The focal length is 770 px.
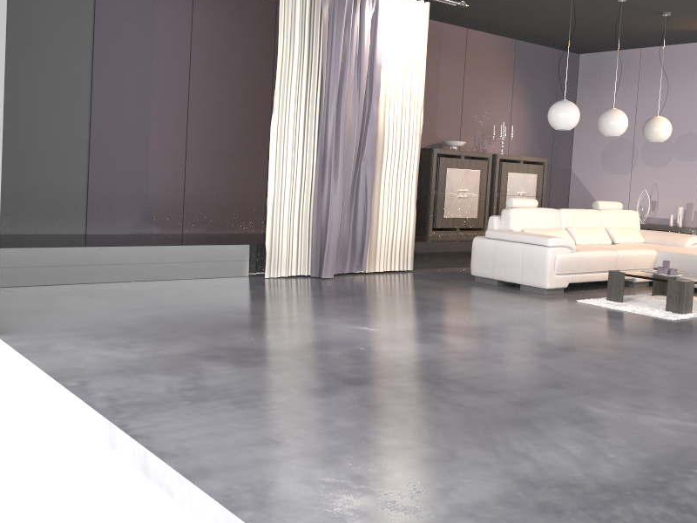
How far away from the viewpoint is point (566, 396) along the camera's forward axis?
3.79 m

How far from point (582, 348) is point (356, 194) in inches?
128

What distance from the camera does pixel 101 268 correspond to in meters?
6.28

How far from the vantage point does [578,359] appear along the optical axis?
15.1 ft

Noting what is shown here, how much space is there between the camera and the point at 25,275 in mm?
5901

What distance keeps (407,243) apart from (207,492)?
5944mm

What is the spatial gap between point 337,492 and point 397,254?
5724 millimetres

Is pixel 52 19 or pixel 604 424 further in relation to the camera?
pixel 52 19

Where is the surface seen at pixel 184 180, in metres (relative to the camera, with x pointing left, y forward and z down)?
(1.67, 7.75, -0.82)

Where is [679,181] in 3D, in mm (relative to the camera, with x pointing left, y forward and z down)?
(-4454, 10496, -1079)

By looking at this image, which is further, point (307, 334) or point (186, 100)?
point (186, 100)

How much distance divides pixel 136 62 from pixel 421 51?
2.92 m

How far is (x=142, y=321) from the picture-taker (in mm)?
4896

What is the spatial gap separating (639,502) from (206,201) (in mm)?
6040

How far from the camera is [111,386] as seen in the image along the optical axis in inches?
136

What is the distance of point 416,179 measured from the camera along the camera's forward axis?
819 centimetres

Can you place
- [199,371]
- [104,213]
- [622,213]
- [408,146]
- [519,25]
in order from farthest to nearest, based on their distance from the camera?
[519,25] > [622,213] > [408,146] > [104,213] > [199,371]

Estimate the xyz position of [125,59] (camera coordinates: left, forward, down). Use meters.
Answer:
(2.12, 7.19, -1.92)

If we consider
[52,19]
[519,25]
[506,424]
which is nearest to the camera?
[506,424]

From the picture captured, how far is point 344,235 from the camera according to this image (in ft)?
24.7

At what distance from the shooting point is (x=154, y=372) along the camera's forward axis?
3727 millimetres

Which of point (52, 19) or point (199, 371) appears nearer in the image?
point (199, 371)

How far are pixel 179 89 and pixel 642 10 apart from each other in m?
5.15
